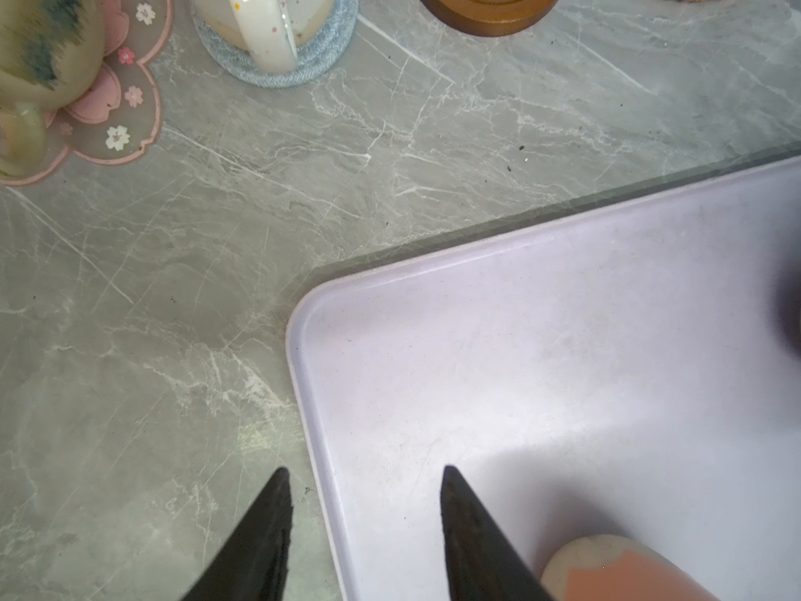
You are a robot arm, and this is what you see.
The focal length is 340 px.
Input: Tell me the gap between the fingertips and the beige cup located at (9, 57).
A) 23 centimeters
B) 83 centimeters
C) 43 centimeters
D) 12 centimeters
Output: A)
Input: How much reach is still needed along the approach axis to get level with the blue-grey coaster located at (323, 48)?
A) 19 centimeters
B) 10 centimeters
Output: A)
Input: How much do the fingers need to go left or right to get in line with the tray located at (576, 355)?
A) left by 13 centimeters
B) right by 13 centimeters
Output: B)
Input: Does the end effector need a leftward or rightward shift to align with the blue-grey coaster located at (323, 48)?
A) right
B) left
Output: B)
